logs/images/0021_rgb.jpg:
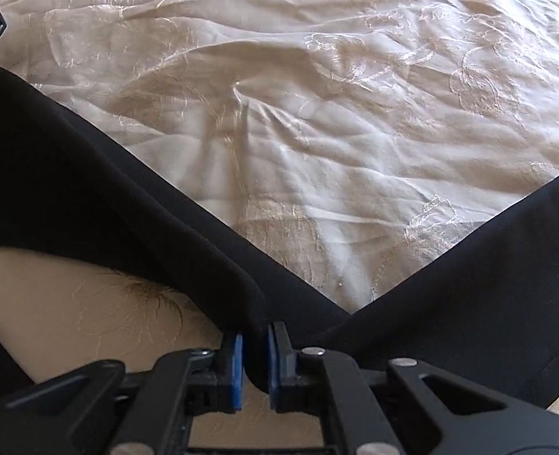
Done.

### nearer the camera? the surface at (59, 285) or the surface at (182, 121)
the surface at (59, 285)

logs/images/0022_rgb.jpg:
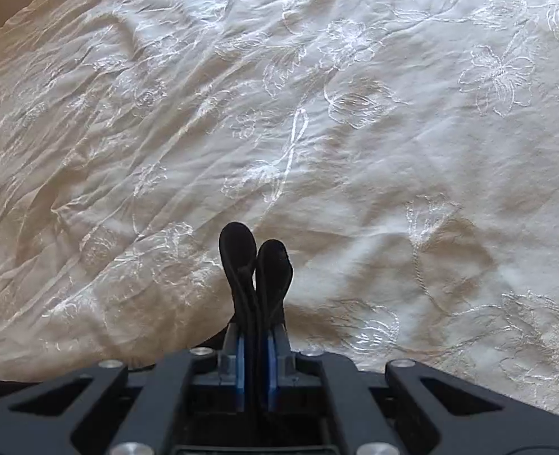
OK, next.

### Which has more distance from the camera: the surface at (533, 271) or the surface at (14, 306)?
the surface at (14, 306)

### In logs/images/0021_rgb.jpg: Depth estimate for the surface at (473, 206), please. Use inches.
8.4 inches

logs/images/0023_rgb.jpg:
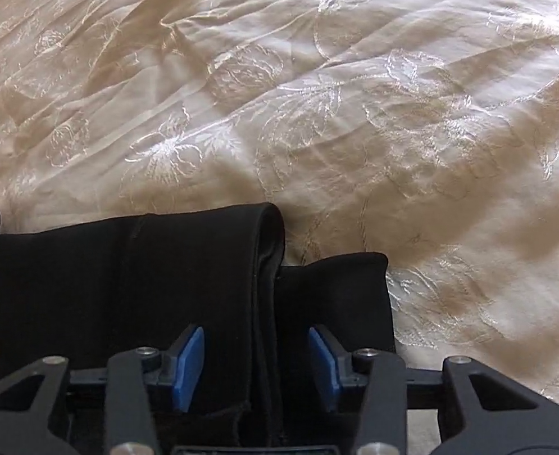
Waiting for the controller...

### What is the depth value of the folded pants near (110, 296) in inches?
7.0 inches

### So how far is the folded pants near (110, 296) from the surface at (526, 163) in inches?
7.9 inches

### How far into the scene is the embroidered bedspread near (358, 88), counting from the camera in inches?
8.4 inches

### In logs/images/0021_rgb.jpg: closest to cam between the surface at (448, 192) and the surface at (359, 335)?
the surface at (359, 335)

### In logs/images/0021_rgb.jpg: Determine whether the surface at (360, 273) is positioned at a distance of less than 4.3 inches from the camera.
no

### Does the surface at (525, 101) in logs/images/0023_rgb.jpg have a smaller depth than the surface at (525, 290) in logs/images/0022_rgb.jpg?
yes

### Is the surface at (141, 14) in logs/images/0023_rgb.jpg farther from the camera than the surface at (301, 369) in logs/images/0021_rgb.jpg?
yes

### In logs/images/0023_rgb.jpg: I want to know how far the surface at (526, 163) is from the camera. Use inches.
6.5 inches

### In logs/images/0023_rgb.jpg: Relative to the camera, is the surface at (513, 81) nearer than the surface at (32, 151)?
yes

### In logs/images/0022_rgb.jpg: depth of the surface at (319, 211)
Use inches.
12.2 inches

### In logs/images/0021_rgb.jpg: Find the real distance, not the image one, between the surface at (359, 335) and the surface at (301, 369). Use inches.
2.3 inches

